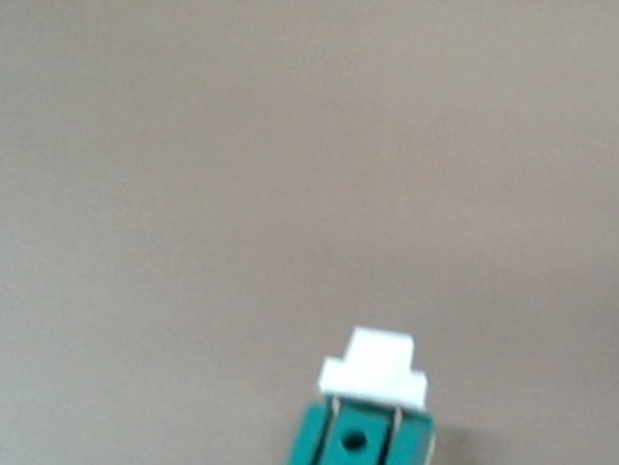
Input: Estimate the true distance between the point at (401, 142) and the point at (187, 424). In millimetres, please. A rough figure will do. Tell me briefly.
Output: Approximately 202 millimeters.
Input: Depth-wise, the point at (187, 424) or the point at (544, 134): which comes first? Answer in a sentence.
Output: The closer one is the point at (187, 424).
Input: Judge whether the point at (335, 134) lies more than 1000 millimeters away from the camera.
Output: No
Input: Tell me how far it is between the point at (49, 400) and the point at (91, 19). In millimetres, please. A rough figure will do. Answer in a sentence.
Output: I get 304 millimeters.
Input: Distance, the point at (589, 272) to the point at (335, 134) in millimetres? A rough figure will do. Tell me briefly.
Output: Approximately 168 millimeters.
